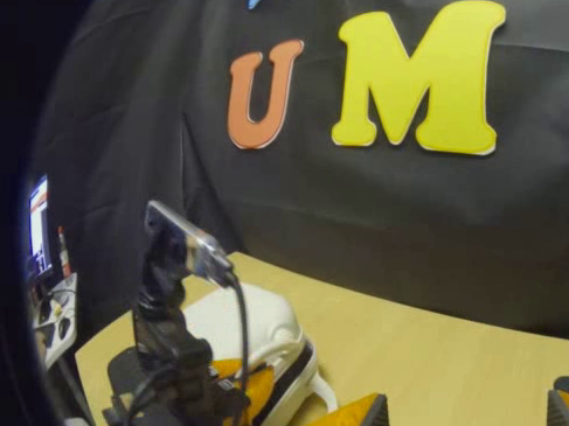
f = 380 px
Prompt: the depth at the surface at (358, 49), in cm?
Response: 73.4

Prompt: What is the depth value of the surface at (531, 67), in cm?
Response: 51.9

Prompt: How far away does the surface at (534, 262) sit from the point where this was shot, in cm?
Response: 57.8

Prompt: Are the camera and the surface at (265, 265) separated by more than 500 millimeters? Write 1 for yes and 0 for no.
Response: 1

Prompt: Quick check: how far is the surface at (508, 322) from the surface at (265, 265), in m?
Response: 0.657

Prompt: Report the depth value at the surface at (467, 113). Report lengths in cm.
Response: 61.1

